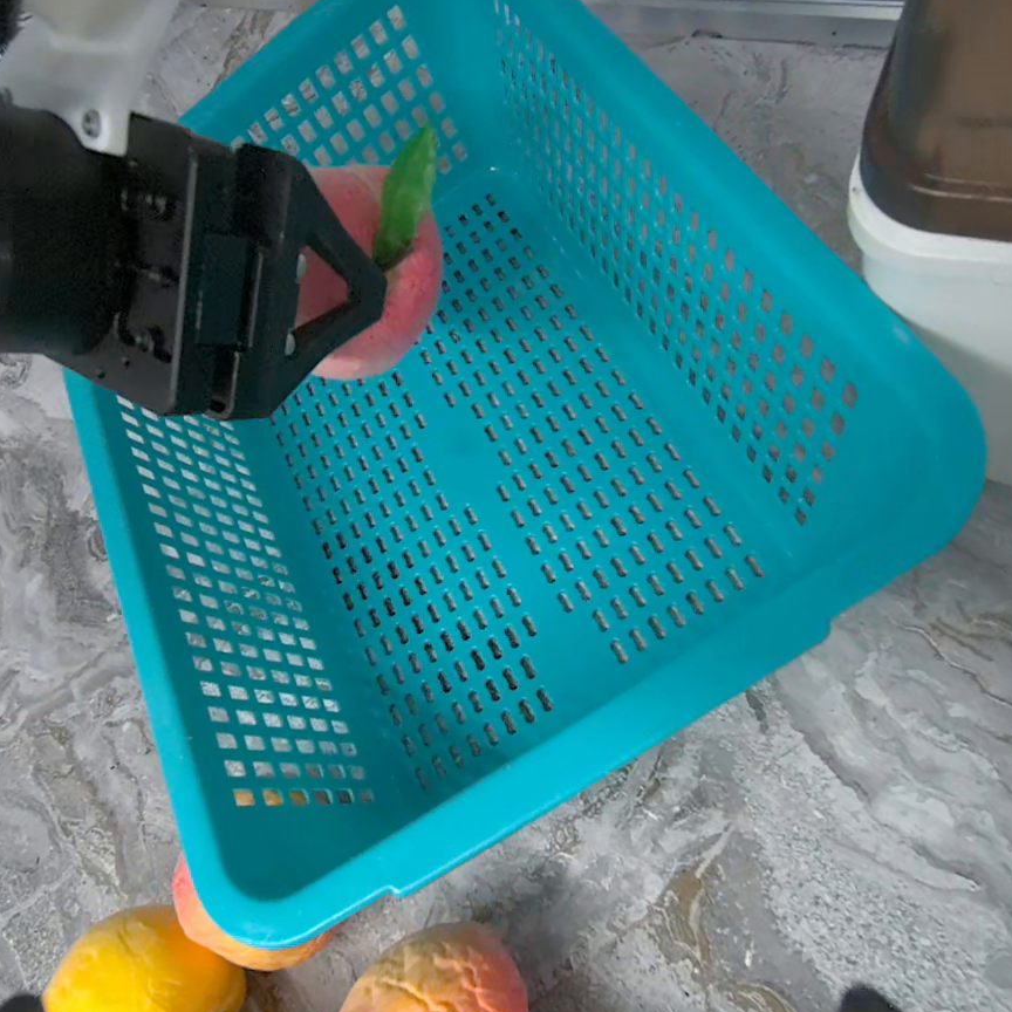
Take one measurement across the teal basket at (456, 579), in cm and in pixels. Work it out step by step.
Physical size ~ 25.8 cm
Edges: (136, 653), (755, 177)
Apparent size = sqrt((755 - 136)**2 + (653 - 177)**2) = 781 px
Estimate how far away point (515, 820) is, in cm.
21.9
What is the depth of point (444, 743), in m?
0.341
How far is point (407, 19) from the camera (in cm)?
37.4
